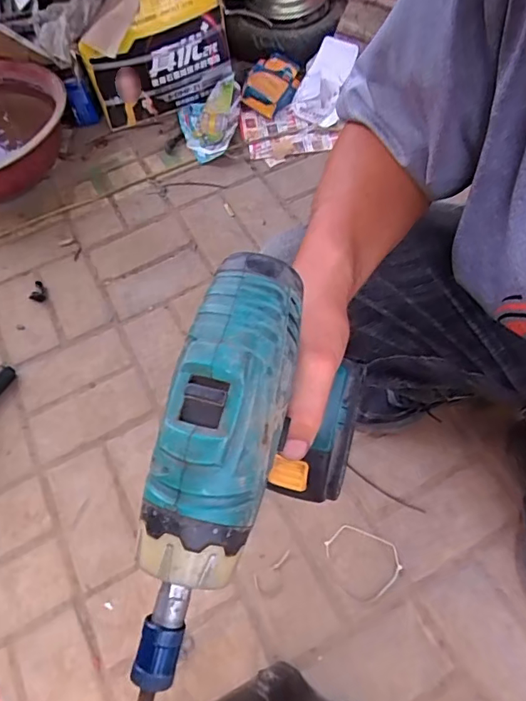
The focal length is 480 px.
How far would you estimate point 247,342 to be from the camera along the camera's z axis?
20.1 centimetres

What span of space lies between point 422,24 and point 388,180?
0.10 m

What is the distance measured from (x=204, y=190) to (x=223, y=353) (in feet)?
2.87

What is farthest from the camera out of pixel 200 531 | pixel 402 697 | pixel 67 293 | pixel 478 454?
pixel 67 293

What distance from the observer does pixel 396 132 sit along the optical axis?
0.35 m

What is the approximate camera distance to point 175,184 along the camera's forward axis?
1013 millimetres

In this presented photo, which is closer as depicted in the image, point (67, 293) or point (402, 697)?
point (402, 697)

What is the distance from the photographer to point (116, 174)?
103.2 centimetres

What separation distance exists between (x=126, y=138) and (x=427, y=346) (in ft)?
3.09

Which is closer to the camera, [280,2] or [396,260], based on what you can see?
[396,260]

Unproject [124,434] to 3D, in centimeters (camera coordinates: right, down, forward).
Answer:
(-22.0, 13.3, 76.1)

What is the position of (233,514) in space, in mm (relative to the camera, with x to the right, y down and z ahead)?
(-12, 66, 194)

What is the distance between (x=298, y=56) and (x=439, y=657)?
122.8 centimetres

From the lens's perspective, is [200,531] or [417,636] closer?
[200,531]

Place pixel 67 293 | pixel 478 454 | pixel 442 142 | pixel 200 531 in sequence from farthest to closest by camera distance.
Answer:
pixel 67 293, pixel 478 454, pixel 442 142, pixel 200 531

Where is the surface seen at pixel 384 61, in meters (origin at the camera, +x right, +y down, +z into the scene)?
(0.082, -0.195, 0.323)

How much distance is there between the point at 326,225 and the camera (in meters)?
0.33

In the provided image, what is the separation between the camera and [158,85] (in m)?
1.06

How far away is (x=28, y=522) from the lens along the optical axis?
701mm

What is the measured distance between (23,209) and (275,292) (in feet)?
3.19

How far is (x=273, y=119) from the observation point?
109.0 centimetres

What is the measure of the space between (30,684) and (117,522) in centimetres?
21.2

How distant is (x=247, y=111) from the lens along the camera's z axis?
1085 millimetres
